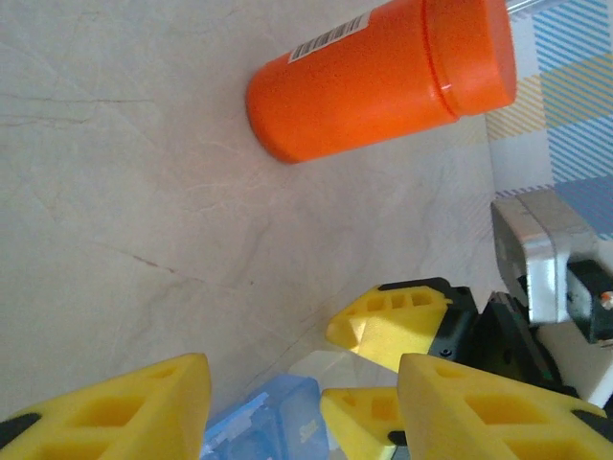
Which sideways direction, as seen in the image, moves the gripper away from the smooth orange cylindrical bottle at (383, 78)?
Left.

fingertips past the smooth orange cylindrical bottle at (383, 78) after moving the gripper 40 mm forward? (yes/no)
No.

In the frame, are the gripper jaws left or right of the white barcode label at (330, 39)?
Left.

